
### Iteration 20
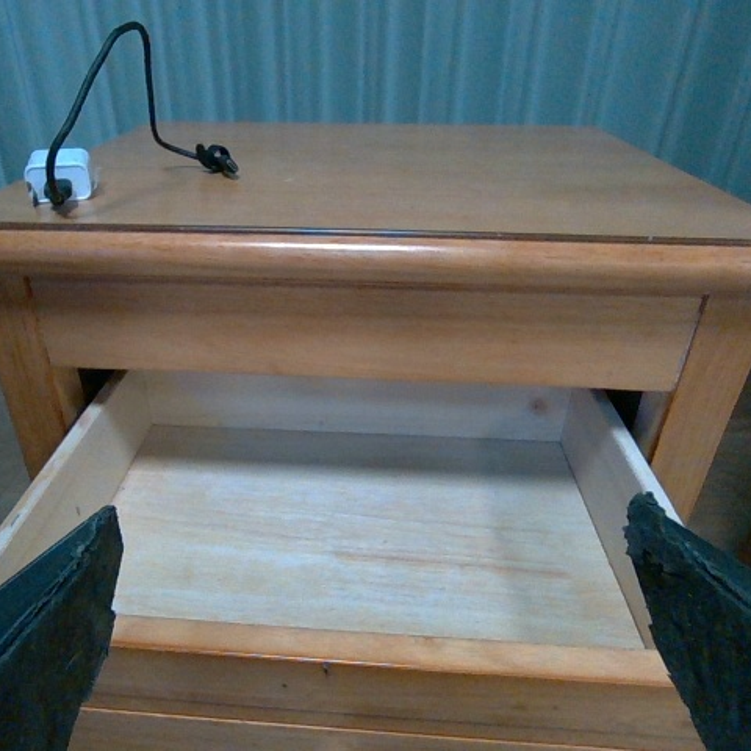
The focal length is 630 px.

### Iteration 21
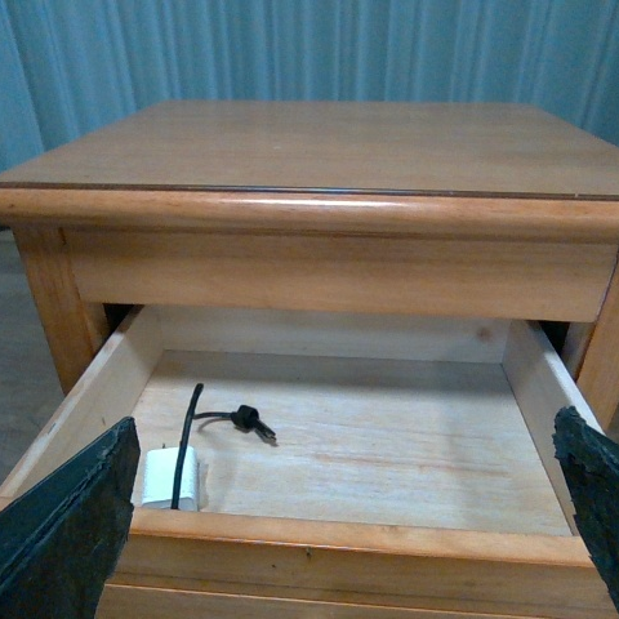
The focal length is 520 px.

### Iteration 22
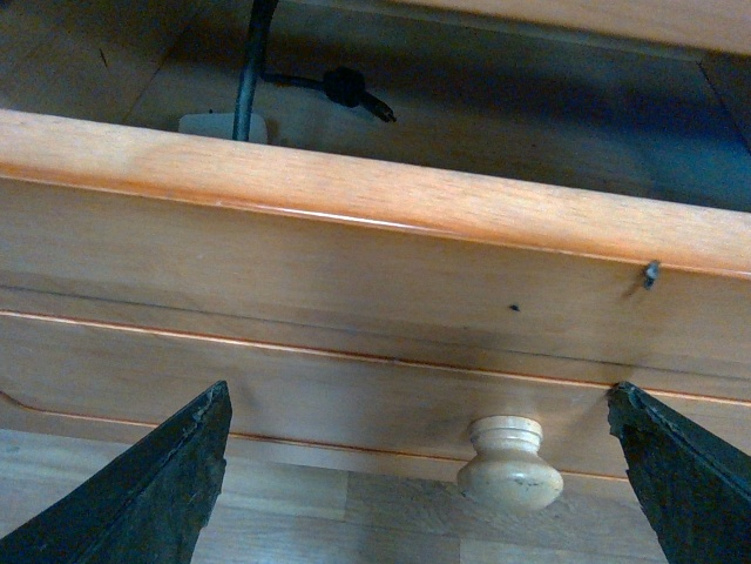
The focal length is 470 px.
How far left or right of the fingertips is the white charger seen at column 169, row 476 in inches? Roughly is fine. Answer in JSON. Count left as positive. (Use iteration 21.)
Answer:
{"left_in": 4}
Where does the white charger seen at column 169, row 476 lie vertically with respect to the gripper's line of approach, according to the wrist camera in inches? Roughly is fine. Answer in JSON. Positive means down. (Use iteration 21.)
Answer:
{"down_in": 8}
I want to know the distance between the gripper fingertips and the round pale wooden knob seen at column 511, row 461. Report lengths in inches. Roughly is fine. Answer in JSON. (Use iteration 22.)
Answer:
{"answer_in": 1}
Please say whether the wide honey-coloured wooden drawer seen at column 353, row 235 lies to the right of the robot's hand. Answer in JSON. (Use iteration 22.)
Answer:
{"answer": false}
